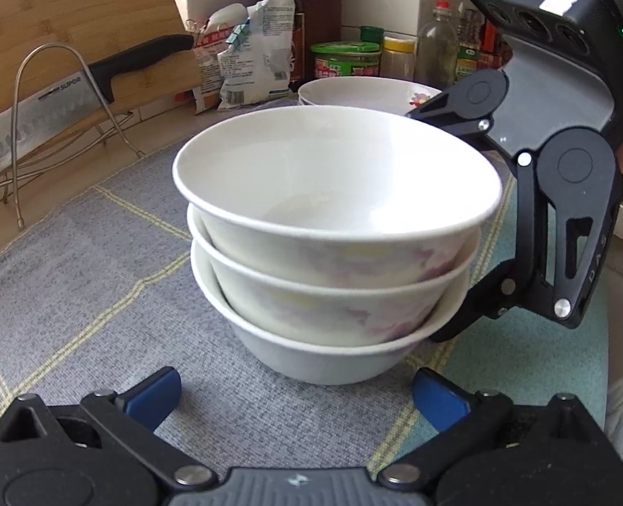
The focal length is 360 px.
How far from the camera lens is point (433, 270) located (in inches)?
3.55

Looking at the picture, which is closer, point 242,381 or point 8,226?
point 242,381

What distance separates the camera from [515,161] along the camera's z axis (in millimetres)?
150

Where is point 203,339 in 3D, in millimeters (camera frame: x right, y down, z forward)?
(-52, 41, 163)

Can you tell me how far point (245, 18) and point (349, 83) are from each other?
7.69 inches

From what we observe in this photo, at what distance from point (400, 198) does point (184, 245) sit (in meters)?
0.14

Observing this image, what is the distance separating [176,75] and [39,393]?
34.7cm

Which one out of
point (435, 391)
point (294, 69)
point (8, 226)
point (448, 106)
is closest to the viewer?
point (435, 391)

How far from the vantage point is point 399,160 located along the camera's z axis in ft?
0.51

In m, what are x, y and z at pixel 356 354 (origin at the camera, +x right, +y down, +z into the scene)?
(0.013, 0.029, 0.099)

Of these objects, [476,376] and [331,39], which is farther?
[331,39]

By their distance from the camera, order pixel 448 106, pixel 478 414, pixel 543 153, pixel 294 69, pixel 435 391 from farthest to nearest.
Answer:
pixel 294 69 → pixel 448 106 → pixel 543 153 → pixel 435 391 → pixel 478 414

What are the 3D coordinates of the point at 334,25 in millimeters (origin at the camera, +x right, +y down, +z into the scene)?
(42, -386, 512)

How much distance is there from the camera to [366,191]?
0.16 m

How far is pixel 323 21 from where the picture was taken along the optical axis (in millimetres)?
490

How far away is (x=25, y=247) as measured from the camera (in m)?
0.22

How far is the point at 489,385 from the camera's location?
145mm

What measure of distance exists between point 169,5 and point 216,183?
35.2cm

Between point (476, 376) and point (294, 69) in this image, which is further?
point (294, 69)

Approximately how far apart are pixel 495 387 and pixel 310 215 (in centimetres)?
12.0

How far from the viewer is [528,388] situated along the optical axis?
14.2 cm

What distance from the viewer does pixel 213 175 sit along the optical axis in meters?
0.14

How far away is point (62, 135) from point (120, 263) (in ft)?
0.57
